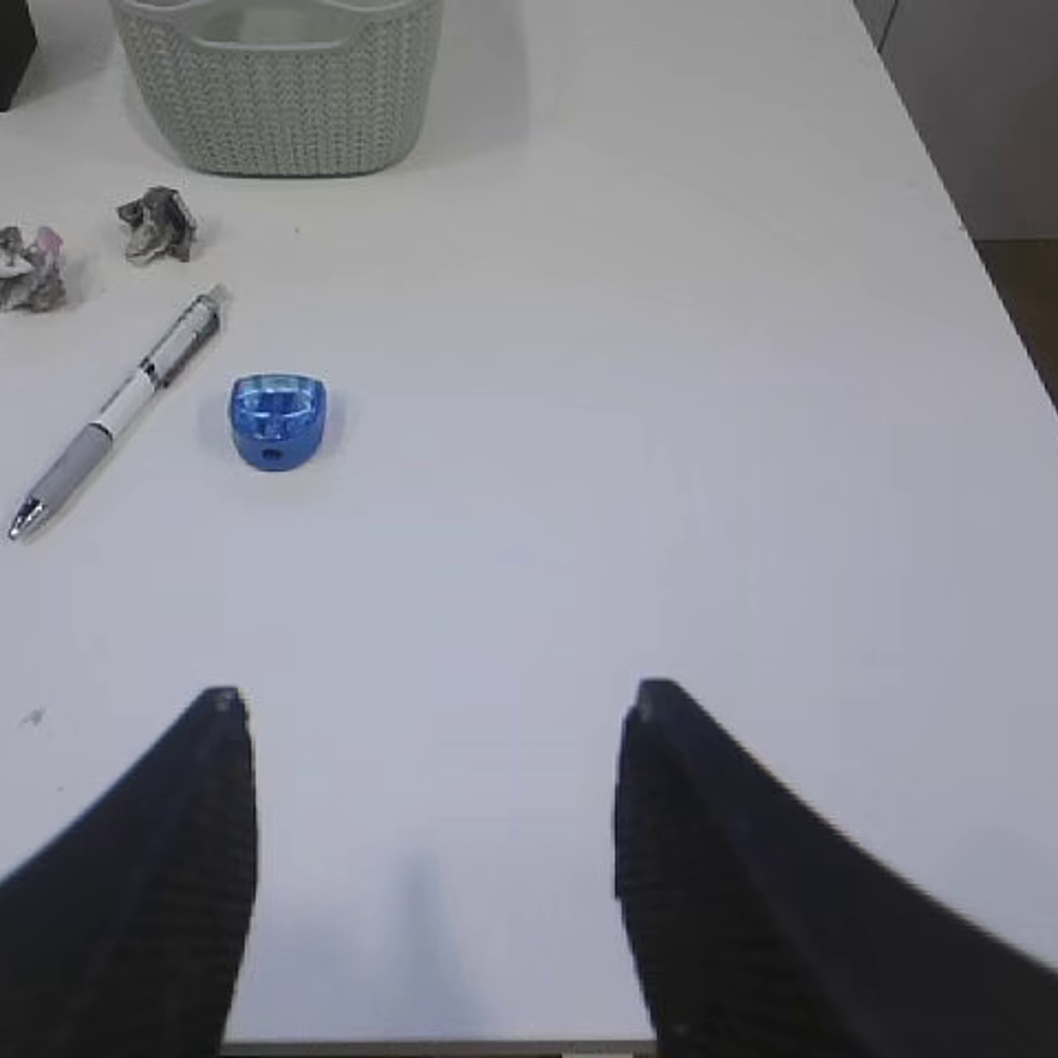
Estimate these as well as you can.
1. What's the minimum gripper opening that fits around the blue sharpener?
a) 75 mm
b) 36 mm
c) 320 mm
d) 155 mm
b
